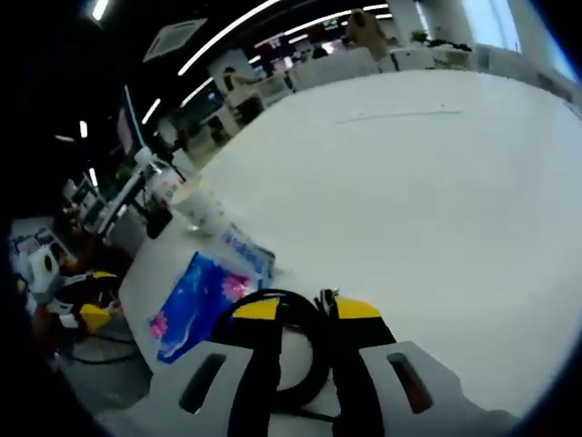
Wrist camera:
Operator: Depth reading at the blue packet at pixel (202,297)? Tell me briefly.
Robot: Close to 0.153 meters.
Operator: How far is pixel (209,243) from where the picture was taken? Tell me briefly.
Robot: 0.267 meters, roughly.
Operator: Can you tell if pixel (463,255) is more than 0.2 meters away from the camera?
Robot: no
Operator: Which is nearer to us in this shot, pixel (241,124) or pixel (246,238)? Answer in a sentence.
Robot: Pixel (246,238) is nearer.
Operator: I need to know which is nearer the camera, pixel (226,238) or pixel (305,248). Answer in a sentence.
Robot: Pretty sure it's pixel (305,248).
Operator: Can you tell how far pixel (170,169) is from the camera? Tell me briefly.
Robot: Close to 0.262 meters.
